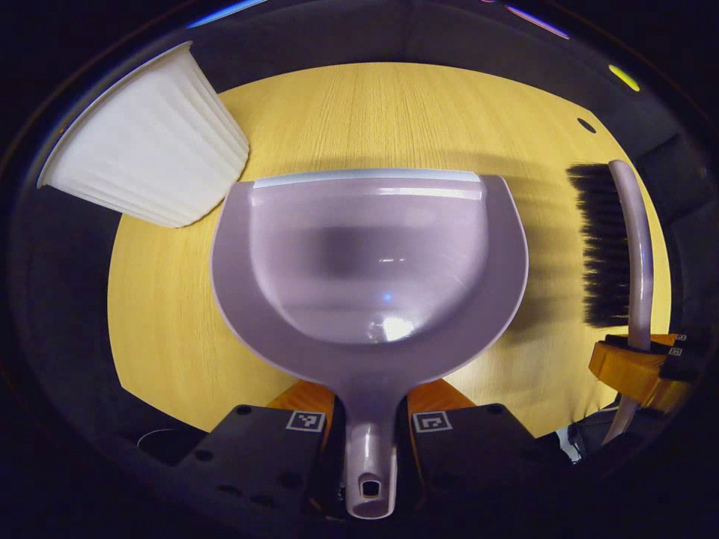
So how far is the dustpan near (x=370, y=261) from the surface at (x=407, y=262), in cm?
2.4 centimeters.
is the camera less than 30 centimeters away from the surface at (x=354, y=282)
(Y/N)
Y.
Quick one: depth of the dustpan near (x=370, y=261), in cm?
15.8 centimeters.
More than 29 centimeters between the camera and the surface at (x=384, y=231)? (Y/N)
N.
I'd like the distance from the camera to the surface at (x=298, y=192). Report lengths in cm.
15.6 centimeters.
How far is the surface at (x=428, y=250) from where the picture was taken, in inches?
6.2 inches.
